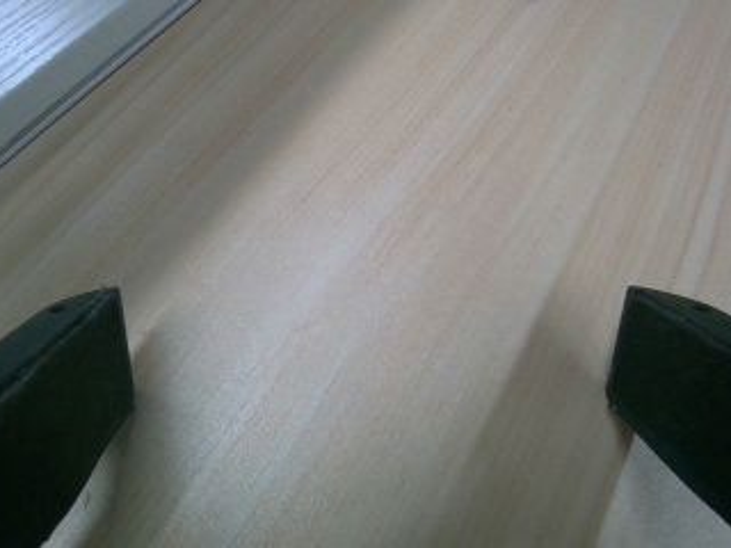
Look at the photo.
90 mm: is the point at (663, 122) farther than that from the camera? (Y/N) Y
depth from camera for the point at (30, 227)
No need to be exact. Depth: 107 mm.
From the camera, how far is the point at (659, 220)? No need to be exact. About 123 mm.
Depth reading at the point at (177, 222)? No need to be exact. Roughly 111 mm from the viewpoint.
Depth reading at the point at (46, 339)? No need to be exact. Its depth is about 59 mm.
From where this photo was taken, how far away is the point at (28, 218)? No need to be exact. Roughly 107 mm from the viewpoint.
How far away does the point at (414, 122) sit from the point where this was shot? No need to be exact. The depth is 130 mm.
